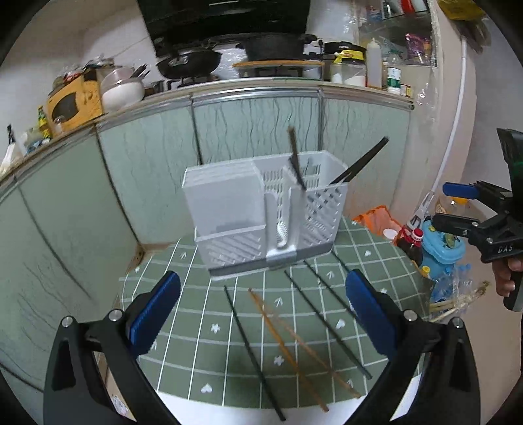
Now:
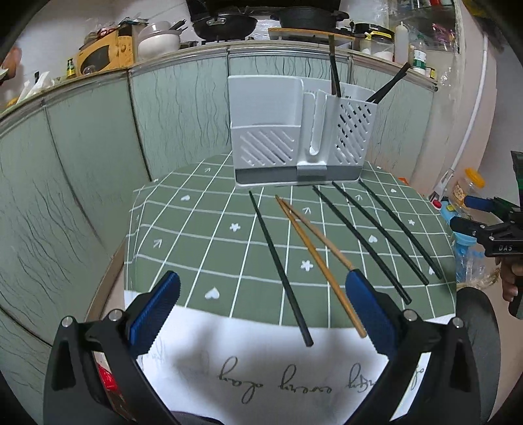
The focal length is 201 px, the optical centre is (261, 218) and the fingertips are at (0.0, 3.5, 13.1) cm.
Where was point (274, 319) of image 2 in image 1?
[256, 405]
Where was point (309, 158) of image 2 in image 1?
[278, 247]
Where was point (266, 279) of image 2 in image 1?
[246, 375]
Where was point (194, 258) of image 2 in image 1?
[186, 358]
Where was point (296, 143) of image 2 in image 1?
[262, 240]
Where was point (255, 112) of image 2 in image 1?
[218, 215]
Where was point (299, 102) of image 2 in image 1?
[261, 202]
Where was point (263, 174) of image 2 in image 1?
[235, 268]
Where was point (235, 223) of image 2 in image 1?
[215, 324]
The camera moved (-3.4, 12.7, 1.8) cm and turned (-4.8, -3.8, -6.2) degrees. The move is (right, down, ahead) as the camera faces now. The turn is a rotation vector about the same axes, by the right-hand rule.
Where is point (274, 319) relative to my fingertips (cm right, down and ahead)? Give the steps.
Same point in image 1: (256, 405)
Lens distortion: too large to triangulate
Depth by eye ≈ 17.8 cm
Right of the camera ≈ 1.3 cm
Down from the camera ≈ 9.9 cm
From the fingertips = (right, down, depth) − fingertips = (1.3, 9.9, 17.8) − (0.0, 3.5, 13.1) = (1.3, 6.4, 4.7) cm
Is that point where the fingertips would close? no
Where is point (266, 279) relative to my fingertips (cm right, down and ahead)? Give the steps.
Same point in image 1: (246, 375)
Lens distortion: too large to triangulate
Depth by eye ≈ 21.2 cm
Right of the camera ≈ 0.5 cm
Down from the camera ≈ 6.7 cm
From the fingertips = (right, down, depth) − fingertips = (0.5, 6.7, 21.2) − (0.0, 3.5, 13.1) = (0.5, 3.2, 8.1) cm
Is that point where the fingertips would close? no
